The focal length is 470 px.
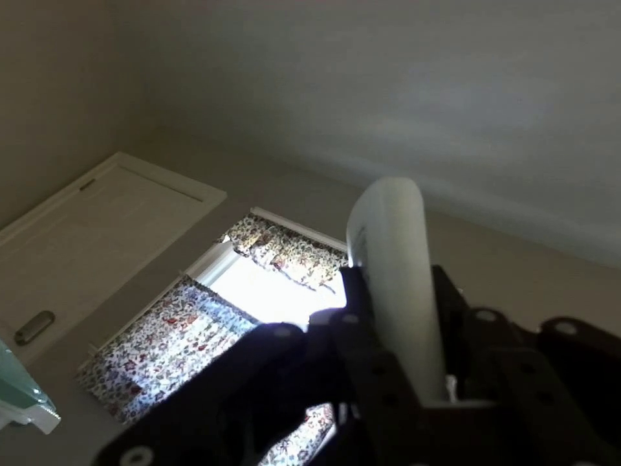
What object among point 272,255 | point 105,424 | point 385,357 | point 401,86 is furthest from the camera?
point 272,255

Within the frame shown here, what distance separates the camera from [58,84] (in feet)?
9.111

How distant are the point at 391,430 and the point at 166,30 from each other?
301.0cm

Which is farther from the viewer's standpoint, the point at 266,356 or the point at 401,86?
the point at 401,86

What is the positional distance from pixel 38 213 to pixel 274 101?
1.546 metres

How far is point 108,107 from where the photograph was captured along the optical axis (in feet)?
10.122

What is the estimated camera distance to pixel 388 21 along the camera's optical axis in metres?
1.835

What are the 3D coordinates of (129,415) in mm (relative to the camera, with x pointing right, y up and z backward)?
(-652, -655, -1698)

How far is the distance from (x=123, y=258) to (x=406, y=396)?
8.233ft

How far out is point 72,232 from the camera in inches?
103.68

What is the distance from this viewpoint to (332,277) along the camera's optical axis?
211.2 centimetres

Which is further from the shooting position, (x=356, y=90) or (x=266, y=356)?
(x=356, y=90)

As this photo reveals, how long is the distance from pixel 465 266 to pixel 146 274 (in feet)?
4.865

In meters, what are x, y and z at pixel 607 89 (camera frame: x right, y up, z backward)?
(0.952, 0.459, -1.527)

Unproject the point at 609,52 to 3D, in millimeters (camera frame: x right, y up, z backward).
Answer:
(914, 553, -1457)

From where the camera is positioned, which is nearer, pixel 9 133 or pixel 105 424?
pixel 105 424

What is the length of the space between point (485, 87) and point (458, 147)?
0.298 m

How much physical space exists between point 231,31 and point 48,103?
1.202 metres

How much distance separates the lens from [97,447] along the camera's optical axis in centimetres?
164.1

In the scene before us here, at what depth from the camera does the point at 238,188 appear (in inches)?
108.05

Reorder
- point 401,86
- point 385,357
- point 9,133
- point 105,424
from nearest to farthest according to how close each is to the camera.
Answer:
point 385,357, point 105,424, point 401,86, point 9,133

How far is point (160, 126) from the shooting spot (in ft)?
11.292

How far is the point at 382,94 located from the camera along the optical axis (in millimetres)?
2068
